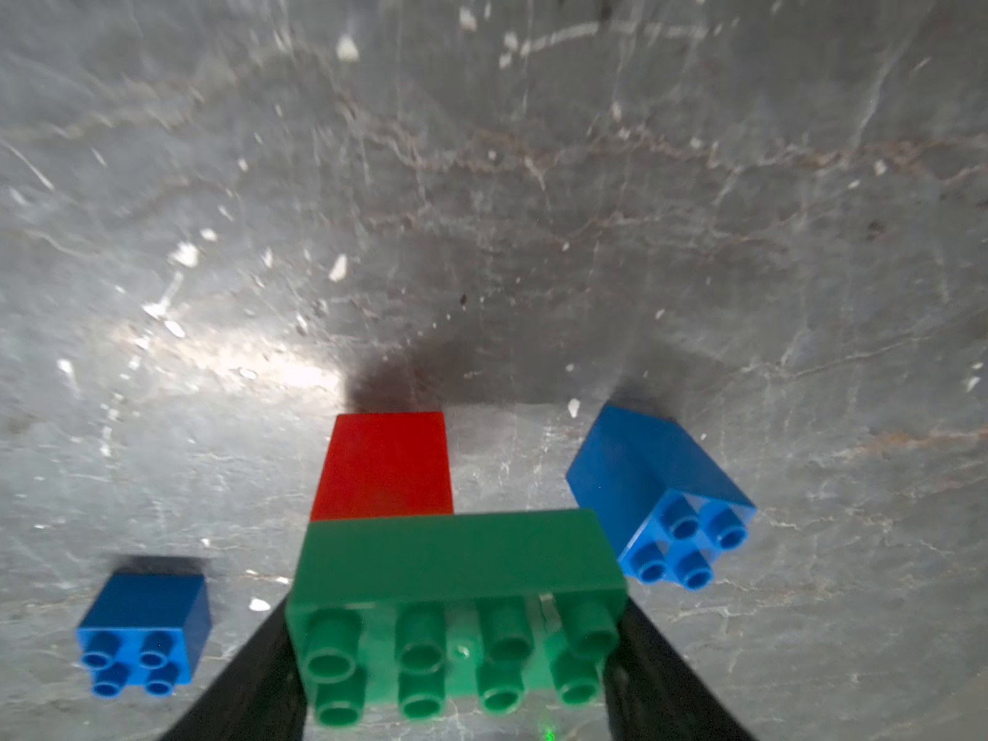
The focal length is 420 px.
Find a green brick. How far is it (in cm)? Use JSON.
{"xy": [456, 606], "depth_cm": 7.4}
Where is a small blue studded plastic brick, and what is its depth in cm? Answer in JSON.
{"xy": [675, 510], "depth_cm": 11.1}
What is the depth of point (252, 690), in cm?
6.6
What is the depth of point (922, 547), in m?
0.206
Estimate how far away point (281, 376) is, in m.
0.123
